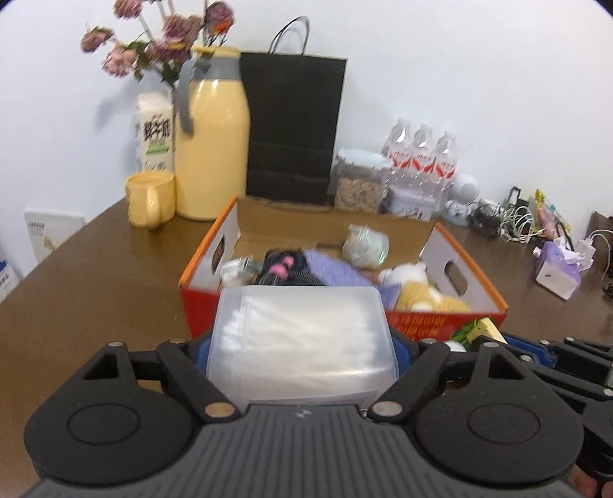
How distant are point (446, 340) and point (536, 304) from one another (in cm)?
30.2

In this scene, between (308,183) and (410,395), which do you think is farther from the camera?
(308,183)

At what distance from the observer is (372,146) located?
65.5 centimetres

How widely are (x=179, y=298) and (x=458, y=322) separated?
30.1 centimetres

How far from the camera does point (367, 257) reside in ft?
1.254

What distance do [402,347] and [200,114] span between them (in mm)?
441

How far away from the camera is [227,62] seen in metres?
0.386

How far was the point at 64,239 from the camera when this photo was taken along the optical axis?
2.641ft

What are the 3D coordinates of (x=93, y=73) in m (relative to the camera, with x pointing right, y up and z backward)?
(-0.623, 0.540, -0.536)

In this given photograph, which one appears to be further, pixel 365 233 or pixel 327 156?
pixel 327 156

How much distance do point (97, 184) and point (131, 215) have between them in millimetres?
476

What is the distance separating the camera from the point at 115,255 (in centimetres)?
36.1

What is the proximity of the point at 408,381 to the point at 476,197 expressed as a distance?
0.732 metres

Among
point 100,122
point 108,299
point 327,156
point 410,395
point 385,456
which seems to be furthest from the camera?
point 100,122

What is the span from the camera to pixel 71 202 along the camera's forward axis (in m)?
0.743

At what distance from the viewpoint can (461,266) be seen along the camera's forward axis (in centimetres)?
34.4

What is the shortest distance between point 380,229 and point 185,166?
34.3 cm

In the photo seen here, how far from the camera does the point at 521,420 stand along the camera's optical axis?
43 mm

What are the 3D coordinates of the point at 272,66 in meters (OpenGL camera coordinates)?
(-0.064, 0.382, -0.484)

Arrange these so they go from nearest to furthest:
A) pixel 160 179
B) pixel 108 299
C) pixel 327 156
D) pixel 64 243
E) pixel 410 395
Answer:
pixel 410 395
pixel 108 299
pixel 64 243
pixel 160 179
pixel 327 156

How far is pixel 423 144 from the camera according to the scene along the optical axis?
0.621 m

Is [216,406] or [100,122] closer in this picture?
[216,406]

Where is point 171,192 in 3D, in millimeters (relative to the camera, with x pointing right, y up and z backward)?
(-236, 112, -459)
